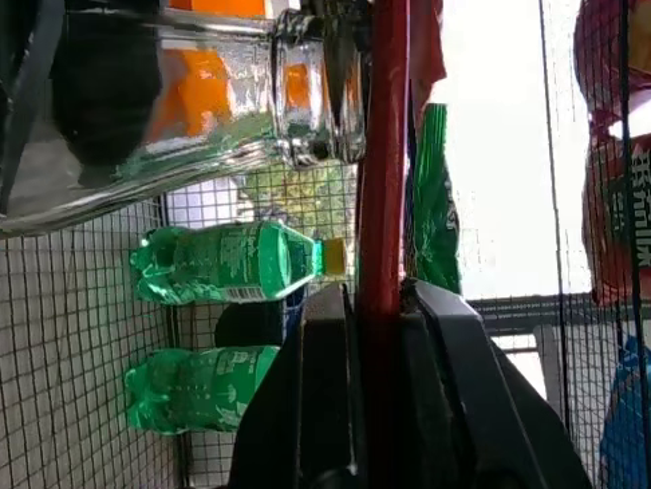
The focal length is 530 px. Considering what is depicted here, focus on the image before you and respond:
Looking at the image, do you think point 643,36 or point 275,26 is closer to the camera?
point 275,26

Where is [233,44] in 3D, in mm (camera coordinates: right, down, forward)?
(-17, -37, 98)

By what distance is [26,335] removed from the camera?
258 millimetres

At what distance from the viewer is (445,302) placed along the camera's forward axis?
3.24 inches

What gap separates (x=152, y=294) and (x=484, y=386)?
1.150ft

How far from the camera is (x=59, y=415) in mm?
279

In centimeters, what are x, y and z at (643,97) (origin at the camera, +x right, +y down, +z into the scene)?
(19.3, -9.0, 32.2)

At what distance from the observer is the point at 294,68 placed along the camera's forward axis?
9.8cm

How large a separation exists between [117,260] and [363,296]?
0.322 metres

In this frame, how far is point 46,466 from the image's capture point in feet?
0.862

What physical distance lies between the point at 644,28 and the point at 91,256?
35.0cm

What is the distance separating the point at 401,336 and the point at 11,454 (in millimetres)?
239

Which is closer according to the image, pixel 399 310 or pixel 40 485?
pixel 399 310

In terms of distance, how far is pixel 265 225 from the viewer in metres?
0.388

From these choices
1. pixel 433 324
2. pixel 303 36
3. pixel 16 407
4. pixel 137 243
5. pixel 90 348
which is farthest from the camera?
pixel 137 243

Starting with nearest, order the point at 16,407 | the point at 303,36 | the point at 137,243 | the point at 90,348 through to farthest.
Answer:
1. the point at 303,36
2. the point at 16,407
3. the point at 90,348
4. the point at 137,243

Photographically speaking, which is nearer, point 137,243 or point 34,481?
point 34,481

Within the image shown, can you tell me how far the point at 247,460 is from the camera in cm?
6.1

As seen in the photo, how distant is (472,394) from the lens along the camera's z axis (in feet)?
0.207

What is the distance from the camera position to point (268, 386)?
0.223 feet

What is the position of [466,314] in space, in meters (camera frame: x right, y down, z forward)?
(0.021, 0.010, 0.077)

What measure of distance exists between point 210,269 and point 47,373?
0.129 m
